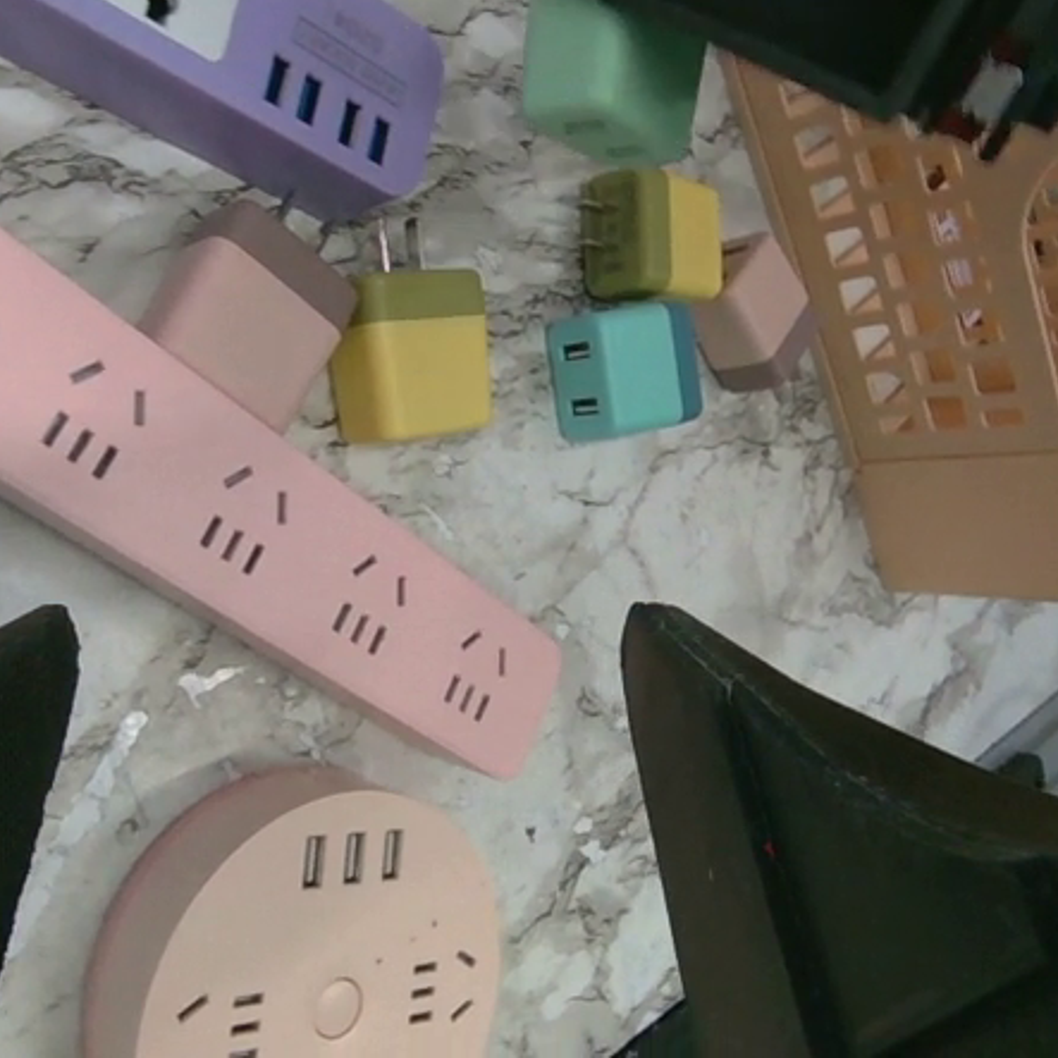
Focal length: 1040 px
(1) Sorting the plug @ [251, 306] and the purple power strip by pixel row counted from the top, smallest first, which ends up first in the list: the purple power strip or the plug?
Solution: the purple power strip
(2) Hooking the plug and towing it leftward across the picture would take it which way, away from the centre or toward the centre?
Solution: away from the centre
